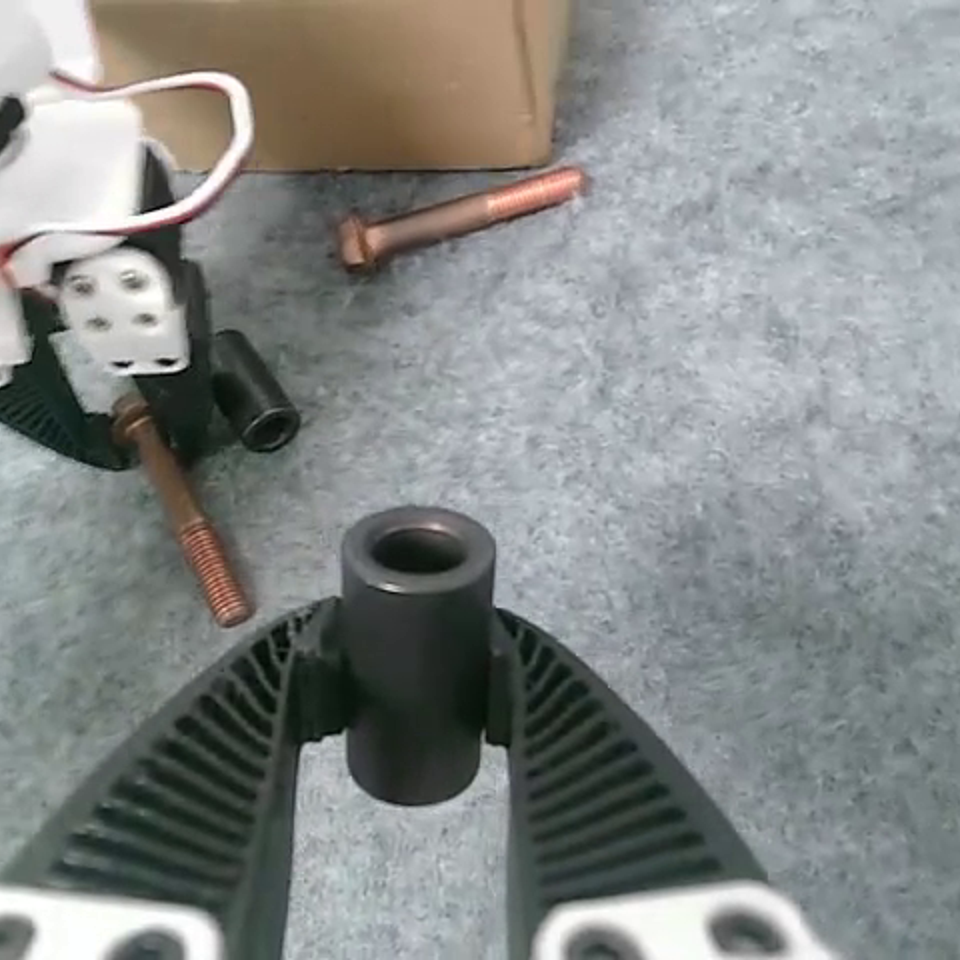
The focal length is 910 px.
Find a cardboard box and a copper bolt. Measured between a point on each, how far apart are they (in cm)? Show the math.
Cardboard box: at (361, 85), depth ≈ 25.4 cm
Copper bolt: at (365, 245), depth ≈ 26.3 cm
Gap across the image ≈ 4.2 cm
Depth gap = 26.3 - 25.4 = 0.9 cm
Straight-line distance = √(gap across the image² + depth gap²) = √(4.2² + 0.9²) = 4.3 cm
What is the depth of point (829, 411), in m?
0.231
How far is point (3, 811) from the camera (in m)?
0.234
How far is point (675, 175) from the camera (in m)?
0.268
